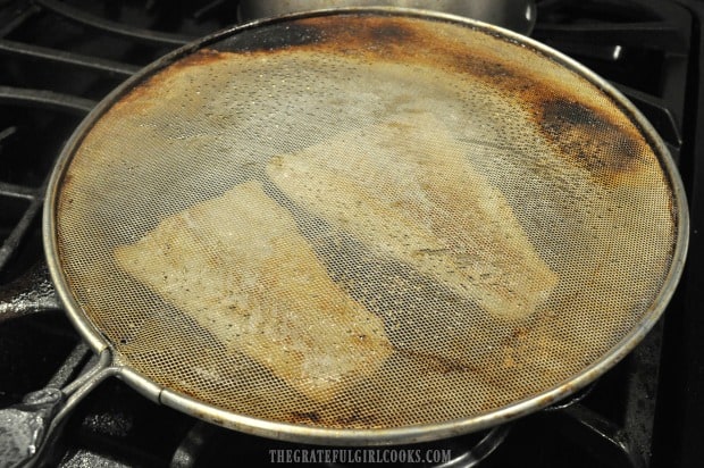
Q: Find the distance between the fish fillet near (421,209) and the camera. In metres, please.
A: 0.446 m
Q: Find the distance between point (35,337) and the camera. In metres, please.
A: 0.482 m
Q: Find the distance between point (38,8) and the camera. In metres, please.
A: 0.609 m
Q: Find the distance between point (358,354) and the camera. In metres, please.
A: 0.392 m
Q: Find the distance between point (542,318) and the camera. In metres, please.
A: 0.403 m
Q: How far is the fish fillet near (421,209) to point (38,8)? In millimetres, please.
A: 302 mm
